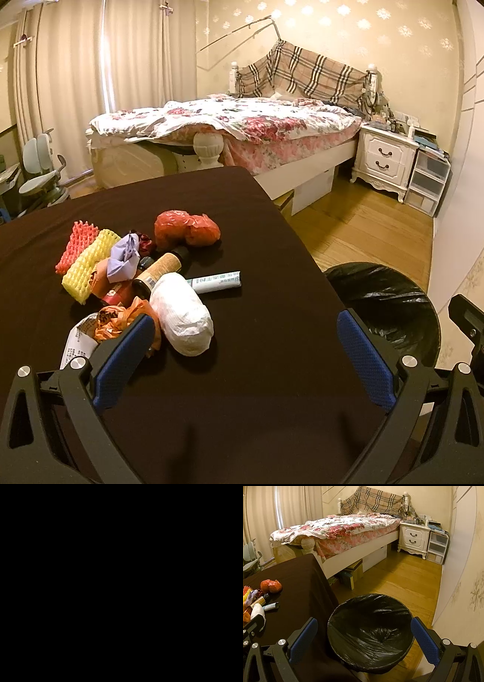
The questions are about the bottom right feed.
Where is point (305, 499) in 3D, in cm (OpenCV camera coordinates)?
(-153.0, -224.5, 205.3)

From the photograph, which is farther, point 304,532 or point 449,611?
point 304,532

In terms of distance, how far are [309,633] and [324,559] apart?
709mm

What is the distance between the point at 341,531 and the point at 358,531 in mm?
215

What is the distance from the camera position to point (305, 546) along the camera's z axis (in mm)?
610

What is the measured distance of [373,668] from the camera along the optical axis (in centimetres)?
20.8

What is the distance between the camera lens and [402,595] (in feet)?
3.44

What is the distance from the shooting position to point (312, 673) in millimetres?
110

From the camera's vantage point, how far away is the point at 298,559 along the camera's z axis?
42.0cm

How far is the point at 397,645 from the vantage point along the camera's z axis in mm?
283

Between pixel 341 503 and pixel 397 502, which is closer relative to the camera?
pixel 397 502

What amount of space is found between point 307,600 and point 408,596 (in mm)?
985

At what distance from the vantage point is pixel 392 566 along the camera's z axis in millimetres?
1491

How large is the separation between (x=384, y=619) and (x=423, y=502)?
2187mm

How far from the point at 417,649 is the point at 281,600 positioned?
2.658ft

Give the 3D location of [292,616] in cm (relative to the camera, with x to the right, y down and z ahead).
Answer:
(-14.4, 6.5, 18.8)

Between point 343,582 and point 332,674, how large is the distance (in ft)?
3.47

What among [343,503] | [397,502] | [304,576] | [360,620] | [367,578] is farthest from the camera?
[343,503]

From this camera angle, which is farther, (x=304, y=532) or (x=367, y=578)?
(x=367, y=578)

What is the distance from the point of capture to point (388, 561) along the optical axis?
5.284 feet

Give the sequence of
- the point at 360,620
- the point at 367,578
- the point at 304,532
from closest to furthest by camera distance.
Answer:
the point at 360,620 → the point at 304,532 → the point at 367,578

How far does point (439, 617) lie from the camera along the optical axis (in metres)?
0.59

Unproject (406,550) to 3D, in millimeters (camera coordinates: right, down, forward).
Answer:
(737, -590, 1787)
